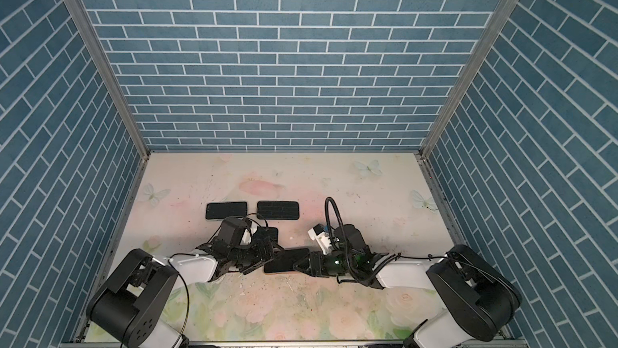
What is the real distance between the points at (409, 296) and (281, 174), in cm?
59.5
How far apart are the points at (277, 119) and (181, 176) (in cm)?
44.0
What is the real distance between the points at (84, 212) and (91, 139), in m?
0.226
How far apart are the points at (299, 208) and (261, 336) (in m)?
0.432
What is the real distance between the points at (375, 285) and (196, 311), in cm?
49.7
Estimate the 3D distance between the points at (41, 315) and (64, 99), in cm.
54.6
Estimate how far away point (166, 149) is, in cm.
127.1
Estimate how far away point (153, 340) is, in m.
0.544
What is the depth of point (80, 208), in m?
0.858
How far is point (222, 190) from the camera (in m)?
1.117
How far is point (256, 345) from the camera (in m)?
0.784
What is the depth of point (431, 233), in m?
1.013
